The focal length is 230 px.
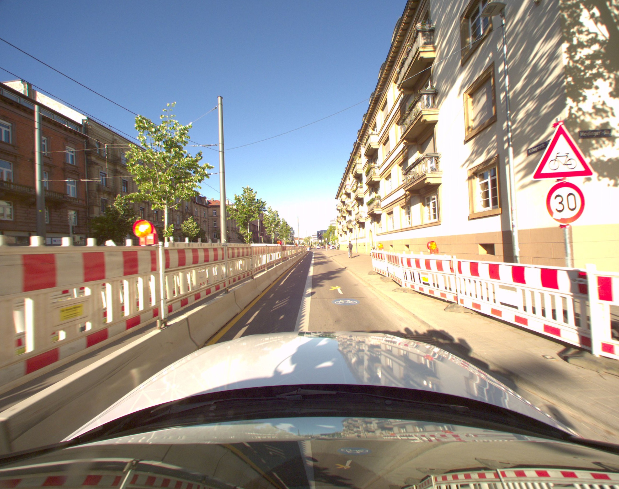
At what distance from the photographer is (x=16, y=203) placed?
74.6 feet

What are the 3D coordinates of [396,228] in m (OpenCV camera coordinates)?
(6.65, -1.19, 18.60)

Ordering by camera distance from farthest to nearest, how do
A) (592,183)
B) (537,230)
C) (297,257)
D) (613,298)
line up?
(297,257), (537,230), (592,183), (613,298)

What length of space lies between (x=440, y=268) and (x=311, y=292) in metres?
3.67

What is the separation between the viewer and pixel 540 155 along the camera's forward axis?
10.5 ft

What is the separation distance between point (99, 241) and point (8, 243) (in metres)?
6.58

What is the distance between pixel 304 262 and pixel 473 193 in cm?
1415

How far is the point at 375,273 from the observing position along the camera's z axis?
1061 cm

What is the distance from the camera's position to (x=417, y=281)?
7143 millimetres

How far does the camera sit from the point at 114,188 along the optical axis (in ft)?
110

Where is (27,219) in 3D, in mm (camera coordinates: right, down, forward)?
(-28969, -2324, 23459)

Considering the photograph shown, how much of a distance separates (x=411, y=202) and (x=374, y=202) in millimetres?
9050

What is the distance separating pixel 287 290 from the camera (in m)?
7.70

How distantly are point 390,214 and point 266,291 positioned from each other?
52.3 ft

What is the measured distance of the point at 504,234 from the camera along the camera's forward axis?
798 centimetres

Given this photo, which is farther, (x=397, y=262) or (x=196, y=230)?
(x=196, y=230)

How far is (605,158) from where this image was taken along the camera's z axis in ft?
19.1

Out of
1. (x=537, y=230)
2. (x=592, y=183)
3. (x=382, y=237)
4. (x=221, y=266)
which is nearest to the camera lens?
(x=221, y=266)

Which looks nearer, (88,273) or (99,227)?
(88,273)

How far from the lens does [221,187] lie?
12476 millimetres

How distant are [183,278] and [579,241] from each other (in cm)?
894

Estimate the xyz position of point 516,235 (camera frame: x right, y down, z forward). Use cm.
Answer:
(623, -22, 712)

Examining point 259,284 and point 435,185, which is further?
point 435,185
